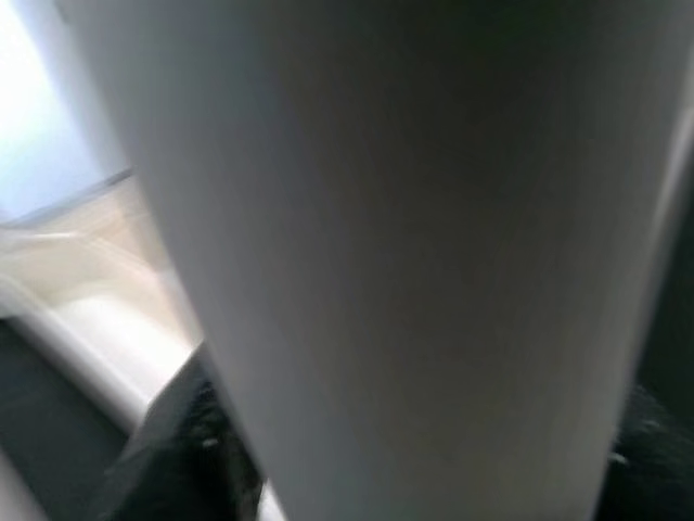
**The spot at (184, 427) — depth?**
Estimated at 6.2 cm.

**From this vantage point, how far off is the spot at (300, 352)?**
It's about 5.9 cm away.

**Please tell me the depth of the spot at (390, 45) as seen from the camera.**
4.2 cm or so.

